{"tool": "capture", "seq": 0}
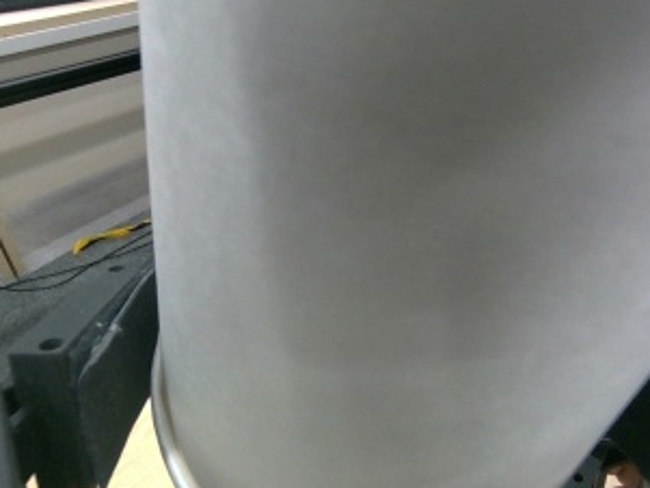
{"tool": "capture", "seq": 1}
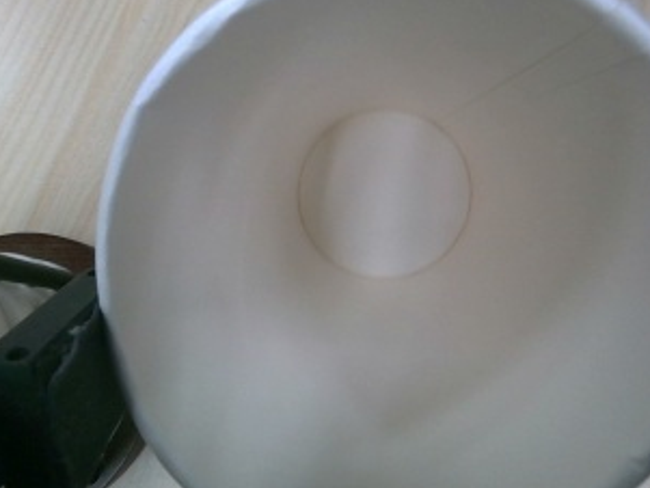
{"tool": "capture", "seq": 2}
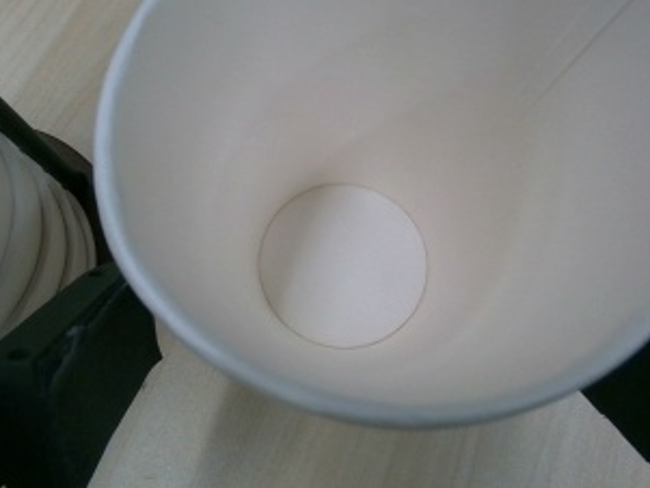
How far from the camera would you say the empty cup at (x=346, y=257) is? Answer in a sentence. The empty cup at (x=346, y=257) lies at roughly 17.1 centimeters from the camera.
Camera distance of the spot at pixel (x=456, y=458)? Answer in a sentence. By my estimate, the spot at pixel (x=456, y=458) is 15.5 centimeters from the camera.
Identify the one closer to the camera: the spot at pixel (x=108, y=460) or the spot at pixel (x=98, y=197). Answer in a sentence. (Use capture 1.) Weighing the spot at pixel (x=108, y=460) against the spot at pixel (x=98, y=197) for camera distance, the nearer is the spot at pixel (x=108, y=460).
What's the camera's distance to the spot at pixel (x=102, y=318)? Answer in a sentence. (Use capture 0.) The distance between the lens and the spot at pixel (x=102, y=318) is 7.3 centimeters.
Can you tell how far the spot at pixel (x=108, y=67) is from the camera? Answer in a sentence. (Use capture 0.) The spot at pixel (x=108, y=67) has a depth from the camera of 99.6 centimeters.
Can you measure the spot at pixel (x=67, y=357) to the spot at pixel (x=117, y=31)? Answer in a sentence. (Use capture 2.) The spot at pixel (x=117, y=31) lies at a distance from the spot at pixel (x=67, y=357) of about 17.4 centimeters.
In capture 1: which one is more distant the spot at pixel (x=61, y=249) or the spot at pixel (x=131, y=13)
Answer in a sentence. Between the spot at pixel (x=61, y=249) and the spot at pixel (x=131, y=13), the more distant from the lens is the spot at pixel (x=131, y=13).
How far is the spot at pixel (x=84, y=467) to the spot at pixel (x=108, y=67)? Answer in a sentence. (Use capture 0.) The distance of the spot at pixel (x=84, y=467) from the spot at pixel (x=108, y=67) is about 110.6 centimeters.
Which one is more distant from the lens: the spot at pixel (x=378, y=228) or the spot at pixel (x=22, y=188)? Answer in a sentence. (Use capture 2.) Of the spot at pixel (x=378, y=228) and the spot at pixel (x=22, y=188), the camera is farther from the spot at pixel (x=378, y=228).
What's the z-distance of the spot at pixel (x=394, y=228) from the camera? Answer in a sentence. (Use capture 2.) Along the camera's viewing axis, the spot at pixel (x=394, y=228) is 17.6 centimeters out.
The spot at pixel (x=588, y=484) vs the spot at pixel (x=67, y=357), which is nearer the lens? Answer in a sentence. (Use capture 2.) In the comparison between the spot at pixel (x=588, y=484) and the spot at pixel (x=67, y=357), the closer to the camera is the spot at pixel (x=67, y=357).
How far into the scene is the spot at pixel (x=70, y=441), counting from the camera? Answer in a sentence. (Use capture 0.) The camera sees the spot at pixel (x=70, y=441) at a depth of 6.7 centimeters.
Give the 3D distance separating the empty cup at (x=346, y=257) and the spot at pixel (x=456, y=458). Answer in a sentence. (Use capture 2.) The segment joining the empty cup at (x=346, y=257) and the spot at pixel (x=456, y=458) has a length of 7.6 centimeters.
